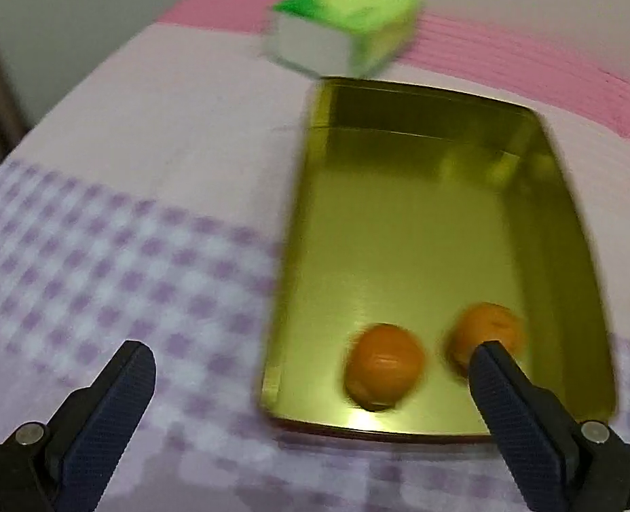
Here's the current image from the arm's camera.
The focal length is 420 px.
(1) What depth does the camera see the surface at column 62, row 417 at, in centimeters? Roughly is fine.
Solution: The camera depth at the surface at column 62, row 417 is 7 cm.
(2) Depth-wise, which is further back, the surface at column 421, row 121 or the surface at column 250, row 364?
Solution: In terms of distance to the camera, between the surface at column 421, row 121 and the surface at column 250, row 364 the larger belongs to the surface at column 421, row 121.
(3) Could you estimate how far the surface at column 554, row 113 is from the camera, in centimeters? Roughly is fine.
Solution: The distance from the camera to the surface at column 554, row 113 is 36 cm.
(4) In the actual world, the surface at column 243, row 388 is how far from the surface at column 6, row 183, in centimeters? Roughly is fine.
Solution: The straight-line distance between the surface at column 243, row 388 and the surface at column 6, row 183 is 27 cm.
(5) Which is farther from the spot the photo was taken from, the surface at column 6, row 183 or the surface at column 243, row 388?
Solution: Checking the surface at column 6, row 183 against the surface at column 243, row 388, the farther from the camera turns out to be the surface at column 6, row 183.
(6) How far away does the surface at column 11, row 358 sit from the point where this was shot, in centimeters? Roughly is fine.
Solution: The surface at column 11, row 358 appears at a camera distance of 21 cm.
